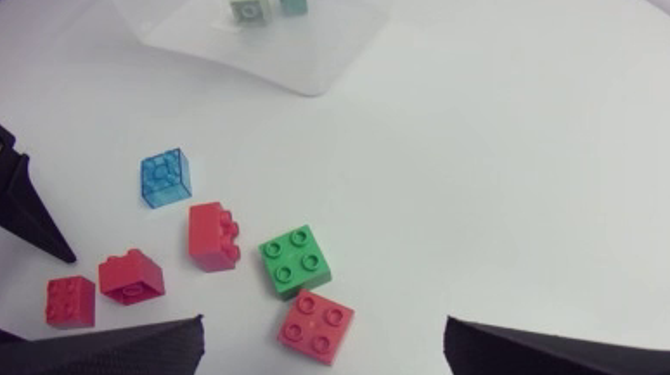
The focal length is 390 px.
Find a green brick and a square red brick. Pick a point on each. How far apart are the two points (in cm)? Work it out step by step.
Green brick: pixel (298, 258), depth ≈ 21.9 cm
Square red brick: pixel (314, 325), depth ≈ 20.2 cm
Gap across the image ≈ 3.6 cm
Depth gap = 21.9 − 20.2 = 1.7 cm
Total distance = √(gap across the image² + depth gap²) = √(3.6² + 1.7²) = 4.0 cm
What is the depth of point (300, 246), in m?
0.22
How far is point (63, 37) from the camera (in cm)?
39.0
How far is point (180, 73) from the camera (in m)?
0.32
